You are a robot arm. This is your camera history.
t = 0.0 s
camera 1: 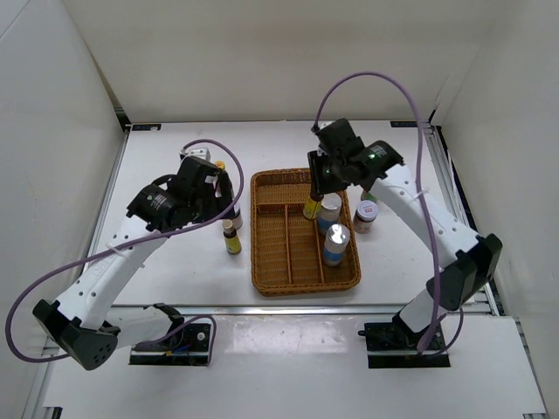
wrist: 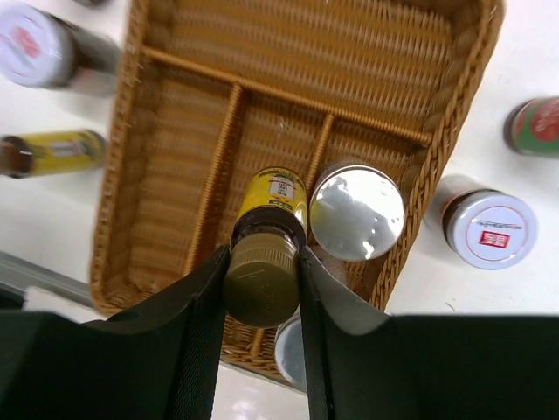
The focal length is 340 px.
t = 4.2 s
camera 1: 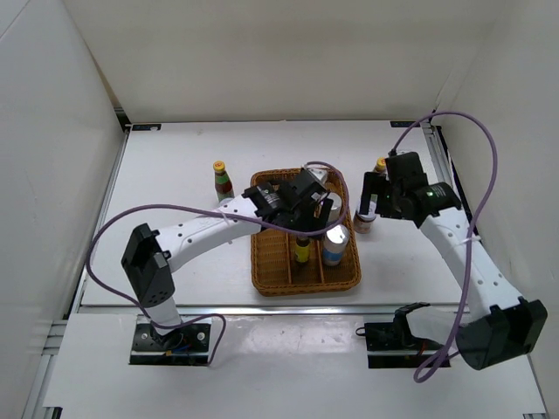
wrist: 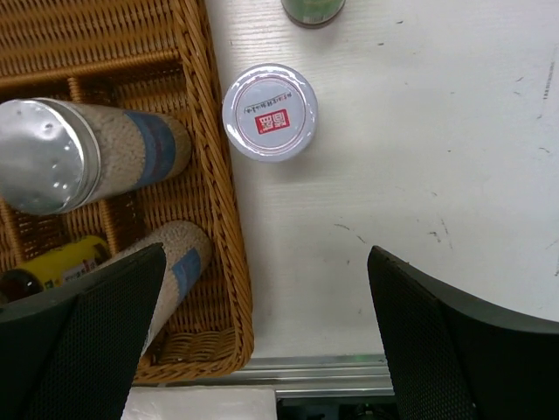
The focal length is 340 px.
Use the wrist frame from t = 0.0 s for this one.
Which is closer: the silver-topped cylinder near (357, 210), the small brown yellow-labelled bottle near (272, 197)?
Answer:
small brown yellow-labelled bottle
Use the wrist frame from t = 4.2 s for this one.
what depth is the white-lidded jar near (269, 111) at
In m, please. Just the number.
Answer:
0.214
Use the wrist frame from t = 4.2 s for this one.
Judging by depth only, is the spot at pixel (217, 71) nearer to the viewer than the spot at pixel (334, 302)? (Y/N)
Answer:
Y
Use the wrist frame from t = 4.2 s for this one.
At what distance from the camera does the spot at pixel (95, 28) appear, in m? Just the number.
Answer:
0.293
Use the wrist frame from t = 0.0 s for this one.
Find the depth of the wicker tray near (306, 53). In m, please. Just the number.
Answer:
0.326
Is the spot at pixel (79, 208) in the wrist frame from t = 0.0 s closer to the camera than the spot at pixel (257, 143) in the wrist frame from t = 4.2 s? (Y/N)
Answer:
N
